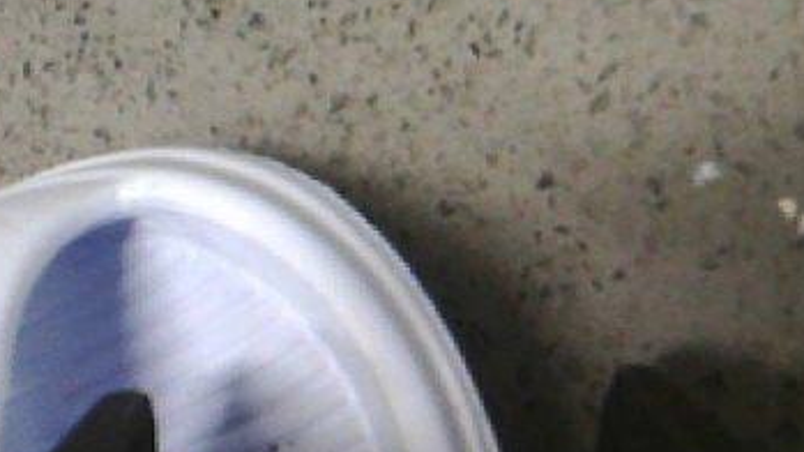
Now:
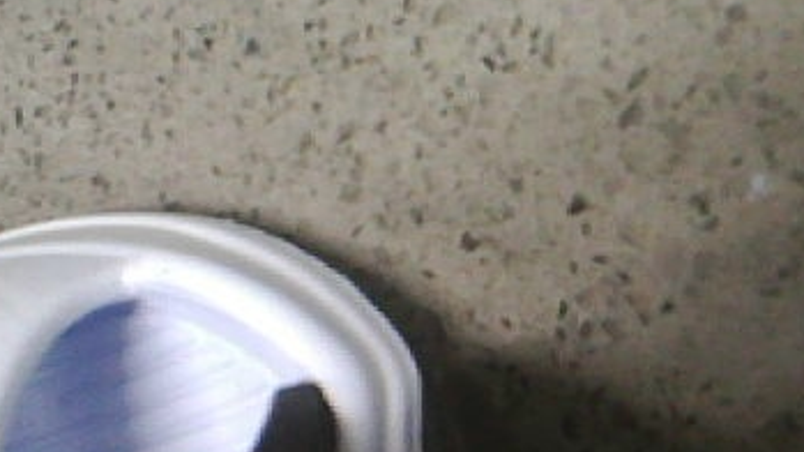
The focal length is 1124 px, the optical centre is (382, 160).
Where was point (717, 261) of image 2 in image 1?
[665, 237]
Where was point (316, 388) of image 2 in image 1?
moved
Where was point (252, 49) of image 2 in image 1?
[256, 22]
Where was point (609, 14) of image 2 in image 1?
[587, 13]
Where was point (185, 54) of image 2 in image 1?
[193, 21]
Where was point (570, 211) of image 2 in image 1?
[538, 185]
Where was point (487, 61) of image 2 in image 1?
[473, 47]
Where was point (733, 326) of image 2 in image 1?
[675, 294]
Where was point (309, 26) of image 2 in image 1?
[312, 4]
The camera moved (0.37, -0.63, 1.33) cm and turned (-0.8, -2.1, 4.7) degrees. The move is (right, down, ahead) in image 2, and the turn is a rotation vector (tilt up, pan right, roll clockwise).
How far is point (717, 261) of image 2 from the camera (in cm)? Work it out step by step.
Same point in image 1: (665, 237)
Lens distortion: small
With the camera's turn undone = (665, 237) rotated by (0.8, 2.1, -4.7) degrees = (714, 197)
Parallax in y = 197 - 261 = -64 px
Pixels from centre = 197 - 160 = 37 px
Depth = (focal length × move down - pixels from centre × move ahead) / parallax = (1124 × (-0.63) - 37 × 1.33) / (-64) = (-708.12 - 49.21) / (-64) = -757.33 / (-64) = 11.8 cm
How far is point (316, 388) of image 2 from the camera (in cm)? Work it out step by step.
Same point in image 1: it moved, so can't triangulate
Depth ≈ 11.2 cm
